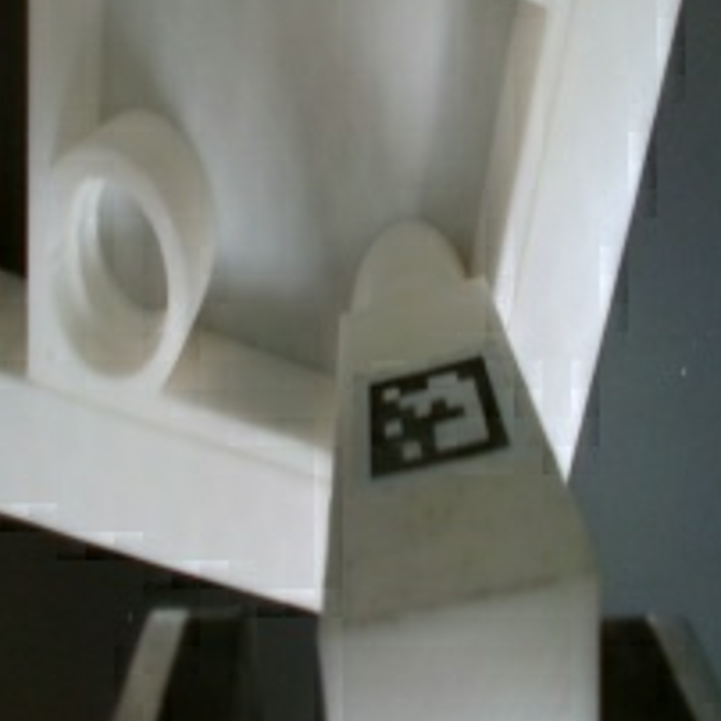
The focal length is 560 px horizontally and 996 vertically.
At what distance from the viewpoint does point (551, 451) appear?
82mm

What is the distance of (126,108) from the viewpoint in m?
0.15

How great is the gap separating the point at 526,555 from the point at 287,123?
10.2 centimetres

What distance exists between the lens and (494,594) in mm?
66

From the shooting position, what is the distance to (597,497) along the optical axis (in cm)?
17.5

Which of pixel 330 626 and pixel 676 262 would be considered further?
pixel 676 262

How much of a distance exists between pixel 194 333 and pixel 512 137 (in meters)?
0.09

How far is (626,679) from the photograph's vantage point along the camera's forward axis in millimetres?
74

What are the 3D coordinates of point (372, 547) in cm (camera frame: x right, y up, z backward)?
(0.2, -1.4, -7.4)

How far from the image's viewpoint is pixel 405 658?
66mm

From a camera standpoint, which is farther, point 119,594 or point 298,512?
point 119,594

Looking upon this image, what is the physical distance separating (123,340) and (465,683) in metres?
0.11

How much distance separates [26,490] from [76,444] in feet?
0.05

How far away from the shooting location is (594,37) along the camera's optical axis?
11.7 cm

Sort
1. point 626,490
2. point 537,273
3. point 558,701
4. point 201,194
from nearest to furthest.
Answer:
point 558,701, point 537,273, point 201,194, point 626,490

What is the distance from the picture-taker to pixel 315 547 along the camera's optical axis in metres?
0.14

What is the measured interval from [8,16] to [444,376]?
0.12 meters

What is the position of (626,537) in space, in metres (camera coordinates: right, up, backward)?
(0.085, -0.032, -0.178)

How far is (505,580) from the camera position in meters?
0.07

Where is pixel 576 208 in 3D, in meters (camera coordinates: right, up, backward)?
(0.048, 0.019, -0.124)

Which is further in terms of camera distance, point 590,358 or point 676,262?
point 676,262

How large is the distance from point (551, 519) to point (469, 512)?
0.01 m

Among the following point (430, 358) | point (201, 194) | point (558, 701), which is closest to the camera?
point (558, 701)
